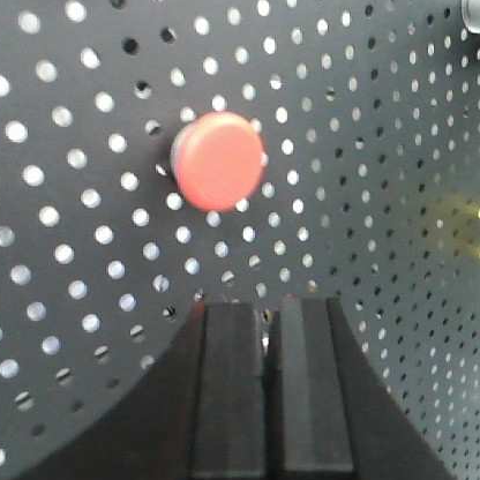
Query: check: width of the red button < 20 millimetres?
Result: no
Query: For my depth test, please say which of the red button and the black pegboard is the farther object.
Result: black pegboard
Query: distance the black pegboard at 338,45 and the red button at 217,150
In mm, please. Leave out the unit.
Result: 97
